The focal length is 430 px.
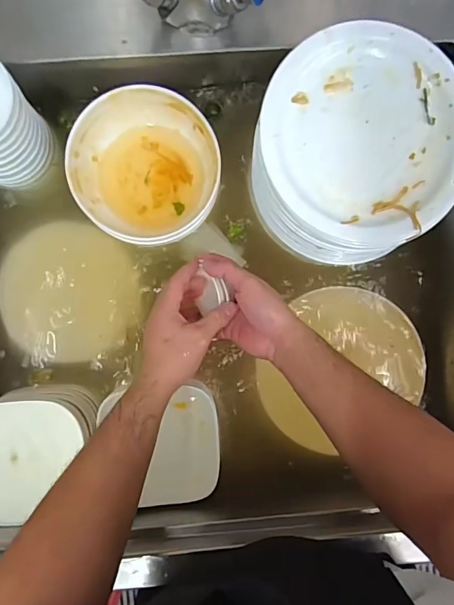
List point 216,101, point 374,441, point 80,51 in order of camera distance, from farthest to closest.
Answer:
point 216,101 > point 80,51 > point 374,441

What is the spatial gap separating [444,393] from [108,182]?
0.53 meters

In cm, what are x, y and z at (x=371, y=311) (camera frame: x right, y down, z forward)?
(20.0, 1.2, 58.7)

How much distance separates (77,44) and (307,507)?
1.996ft

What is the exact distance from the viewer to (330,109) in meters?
0.47

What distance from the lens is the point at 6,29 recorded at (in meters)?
0.50

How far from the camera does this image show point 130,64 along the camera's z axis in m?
0.53

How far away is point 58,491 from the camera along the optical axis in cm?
36.1

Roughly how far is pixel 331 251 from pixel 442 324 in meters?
0.19

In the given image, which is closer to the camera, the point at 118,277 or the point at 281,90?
the point at 281,90

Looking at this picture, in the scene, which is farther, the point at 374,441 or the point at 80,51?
the point at 80,51

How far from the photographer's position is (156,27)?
51.5 centimetres

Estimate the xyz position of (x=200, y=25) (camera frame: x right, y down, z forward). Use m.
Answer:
(-0.030, -0.310, 0.491)

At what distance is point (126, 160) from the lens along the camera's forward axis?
1.935 feet

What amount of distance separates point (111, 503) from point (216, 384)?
22.5 centimetres

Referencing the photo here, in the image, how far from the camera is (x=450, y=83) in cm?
46.1

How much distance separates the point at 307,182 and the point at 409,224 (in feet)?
0.39

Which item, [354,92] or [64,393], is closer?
[354,92]

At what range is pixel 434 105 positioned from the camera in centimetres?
46.9

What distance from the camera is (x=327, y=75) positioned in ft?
1.53

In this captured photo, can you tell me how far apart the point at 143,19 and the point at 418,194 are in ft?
1.22

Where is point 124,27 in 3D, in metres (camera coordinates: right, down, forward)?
(-0.118, -0.315, 0.505)

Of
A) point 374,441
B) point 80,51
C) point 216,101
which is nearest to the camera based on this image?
point 374,441
